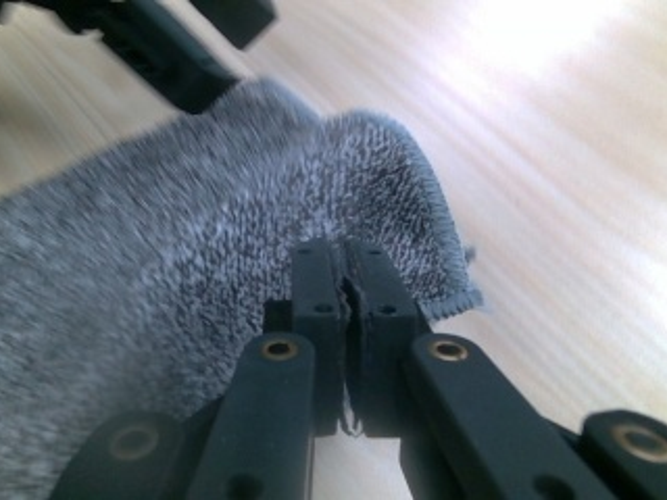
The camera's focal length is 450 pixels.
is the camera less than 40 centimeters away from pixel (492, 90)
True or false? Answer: true
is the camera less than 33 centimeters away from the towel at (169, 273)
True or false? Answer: true
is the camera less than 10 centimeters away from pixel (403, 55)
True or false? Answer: false
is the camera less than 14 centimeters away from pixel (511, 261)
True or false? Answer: false
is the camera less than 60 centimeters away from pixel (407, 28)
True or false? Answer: true
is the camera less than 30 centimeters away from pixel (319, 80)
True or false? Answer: true
